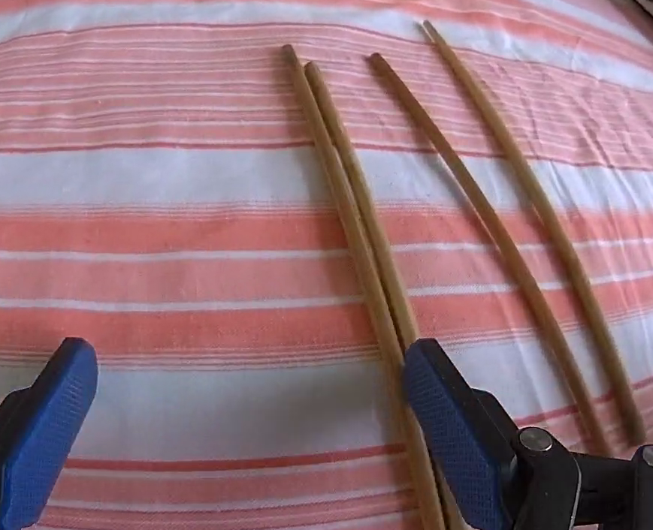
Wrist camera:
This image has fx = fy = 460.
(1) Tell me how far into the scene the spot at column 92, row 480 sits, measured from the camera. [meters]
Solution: about 0.099 meters
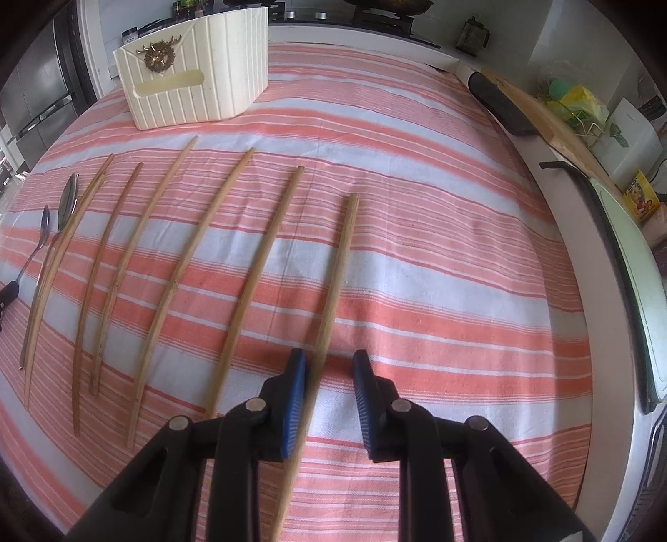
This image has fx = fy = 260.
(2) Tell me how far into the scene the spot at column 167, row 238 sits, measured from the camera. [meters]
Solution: about 0.147 meters
